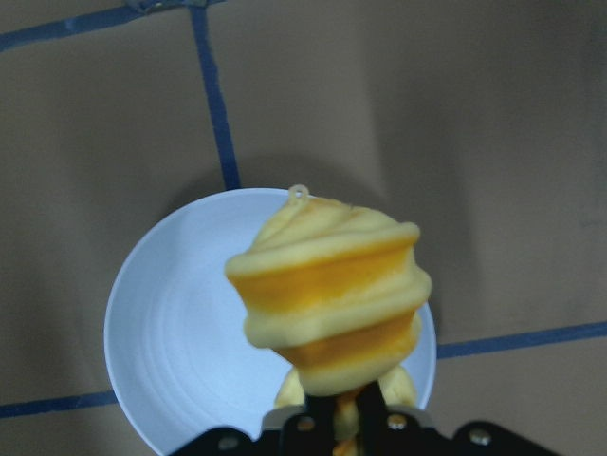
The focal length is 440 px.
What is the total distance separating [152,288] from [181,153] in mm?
87

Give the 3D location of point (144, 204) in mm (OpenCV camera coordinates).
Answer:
(-102, -15, 280)

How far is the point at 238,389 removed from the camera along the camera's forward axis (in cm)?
29.7

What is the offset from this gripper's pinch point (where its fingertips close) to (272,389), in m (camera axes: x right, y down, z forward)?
(-0.034, 0.050, 0.135)

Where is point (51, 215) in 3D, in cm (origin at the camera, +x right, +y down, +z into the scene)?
(-16.4, -0.8, 28.5)

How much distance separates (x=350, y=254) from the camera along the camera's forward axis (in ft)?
0.38

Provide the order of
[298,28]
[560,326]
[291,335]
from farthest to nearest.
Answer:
[560,326] → [298,28] → [291,335]

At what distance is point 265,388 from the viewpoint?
29.5 cm

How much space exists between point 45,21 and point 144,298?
0.584ft

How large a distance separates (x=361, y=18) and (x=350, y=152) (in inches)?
3.00

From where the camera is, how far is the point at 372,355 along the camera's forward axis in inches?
4.66

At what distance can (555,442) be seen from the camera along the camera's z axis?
0.29m

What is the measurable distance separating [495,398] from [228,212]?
21.3 centimetres

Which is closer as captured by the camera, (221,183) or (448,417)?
(221,183)

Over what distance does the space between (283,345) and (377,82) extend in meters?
0.19

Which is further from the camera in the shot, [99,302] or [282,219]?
[99,302]

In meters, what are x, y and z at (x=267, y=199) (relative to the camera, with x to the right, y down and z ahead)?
(-0.022, -0.016, 0.253)

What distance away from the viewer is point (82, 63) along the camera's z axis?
0.874 feet

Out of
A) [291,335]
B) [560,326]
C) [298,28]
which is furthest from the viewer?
[560,326]

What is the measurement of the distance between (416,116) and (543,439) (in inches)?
9.11

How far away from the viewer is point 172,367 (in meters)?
0.29

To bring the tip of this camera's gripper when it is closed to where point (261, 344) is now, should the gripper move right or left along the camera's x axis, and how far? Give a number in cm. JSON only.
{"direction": "left", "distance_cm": 2.4}

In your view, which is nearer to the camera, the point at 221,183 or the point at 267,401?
the point at 221,183

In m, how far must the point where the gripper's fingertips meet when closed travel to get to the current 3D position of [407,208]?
0.14

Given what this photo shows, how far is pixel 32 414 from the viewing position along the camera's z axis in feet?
1.03

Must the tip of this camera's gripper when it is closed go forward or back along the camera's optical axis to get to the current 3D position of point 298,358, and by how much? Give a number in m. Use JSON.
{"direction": "back", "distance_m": 0.043}

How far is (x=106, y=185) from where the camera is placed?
0.916 feet
